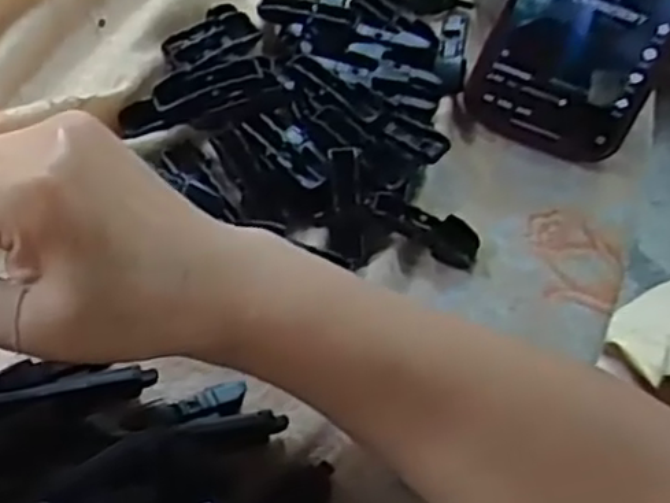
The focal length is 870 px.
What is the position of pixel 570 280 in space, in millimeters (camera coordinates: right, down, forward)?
(103, 14, 421)

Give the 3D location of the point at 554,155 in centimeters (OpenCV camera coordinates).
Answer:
(10.3, -4.6, 45.7)

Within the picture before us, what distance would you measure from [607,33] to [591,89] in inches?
1.00

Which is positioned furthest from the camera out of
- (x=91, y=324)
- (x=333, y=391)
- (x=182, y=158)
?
(x=182, y=158)

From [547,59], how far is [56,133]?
267mm

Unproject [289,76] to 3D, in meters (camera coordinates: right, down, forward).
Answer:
(-0.024, -0.085, 0.432)

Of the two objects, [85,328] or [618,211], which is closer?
[85,328]

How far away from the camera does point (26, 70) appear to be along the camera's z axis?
0.41 meters

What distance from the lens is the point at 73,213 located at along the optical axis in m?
0.23

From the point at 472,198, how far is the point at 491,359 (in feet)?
0.46

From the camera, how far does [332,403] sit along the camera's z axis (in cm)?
29.9

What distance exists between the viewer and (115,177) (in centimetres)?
25.4

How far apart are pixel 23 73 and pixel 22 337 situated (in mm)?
204

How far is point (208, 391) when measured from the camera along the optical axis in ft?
1.07

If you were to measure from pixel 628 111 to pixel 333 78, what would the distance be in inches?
5.48

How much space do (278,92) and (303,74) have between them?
1.7 cm

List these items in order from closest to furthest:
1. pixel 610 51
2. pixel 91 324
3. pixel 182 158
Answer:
pixel 91 324 < pixel 182 158 < pixel 610 51

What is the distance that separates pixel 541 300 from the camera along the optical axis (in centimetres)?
40.6

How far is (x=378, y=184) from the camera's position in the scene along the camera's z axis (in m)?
0.40

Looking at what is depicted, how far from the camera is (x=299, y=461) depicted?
328mm

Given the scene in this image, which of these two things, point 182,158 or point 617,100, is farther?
point 617,100

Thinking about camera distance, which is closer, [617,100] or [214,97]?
[214,97]

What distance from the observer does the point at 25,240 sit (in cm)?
23.4
